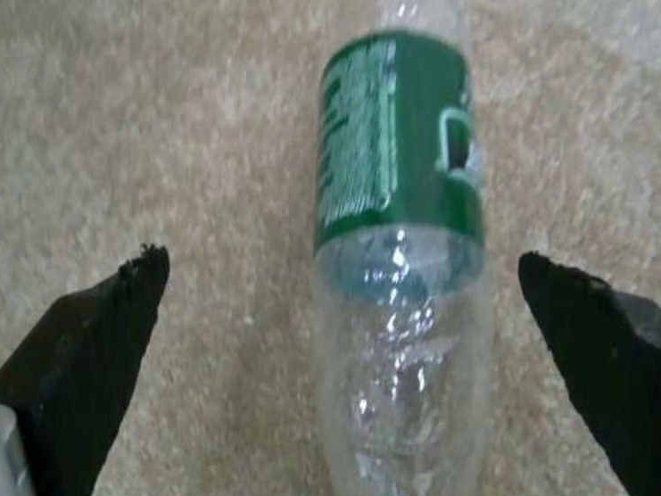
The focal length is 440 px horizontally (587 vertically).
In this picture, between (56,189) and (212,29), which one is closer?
(56,189)

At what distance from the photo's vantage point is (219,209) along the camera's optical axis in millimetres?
198

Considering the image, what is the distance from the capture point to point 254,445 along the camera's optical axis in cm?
16.2

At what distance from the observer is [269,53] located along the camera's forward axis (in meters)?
0.230

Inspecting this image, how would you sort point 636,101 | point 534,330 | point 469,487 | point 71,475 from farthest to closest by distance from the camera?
point 636,101, point 534,330, point 469,487, point 71,475

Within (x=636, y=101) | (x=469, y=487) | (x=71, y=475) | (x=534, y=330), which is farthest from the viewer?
(x=636, y=101)

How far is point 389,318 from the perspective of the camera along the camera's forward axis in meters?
0.130

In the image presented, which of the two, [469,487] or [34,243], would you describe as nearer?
[469,487]

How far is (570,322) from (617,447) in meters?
0.023

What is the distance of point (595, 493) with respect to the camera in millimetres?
158

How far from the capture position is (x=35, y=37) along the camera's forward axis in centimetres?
23.8

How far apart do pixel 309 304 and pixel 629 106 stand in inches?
6.78

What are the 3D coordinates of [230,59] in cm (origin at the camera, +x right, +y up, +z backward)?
(-5.3, 7.5, -22.9)

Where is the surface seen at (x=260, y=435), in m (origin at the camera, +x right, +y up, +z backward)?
(-0.027, -0.054, -0.164)

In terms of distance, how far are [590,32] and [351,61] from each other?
162 mm

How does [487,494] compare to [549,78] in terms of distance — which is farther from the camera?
[549,78]

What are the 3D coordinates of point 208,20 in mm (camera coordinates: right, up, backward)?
(-68, 94, -239)

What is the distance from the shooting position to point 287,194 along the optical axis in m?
0.200

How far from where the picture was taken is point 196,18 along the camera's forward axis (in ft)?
0.785

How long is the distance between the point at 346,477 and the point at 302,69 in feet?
0.506

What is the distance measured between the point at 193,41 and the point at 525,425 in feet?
0.694

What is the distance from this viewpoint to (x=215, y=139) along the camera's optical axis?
21.1 cm

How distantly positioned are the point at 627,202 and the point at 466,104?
10.6 centimetres
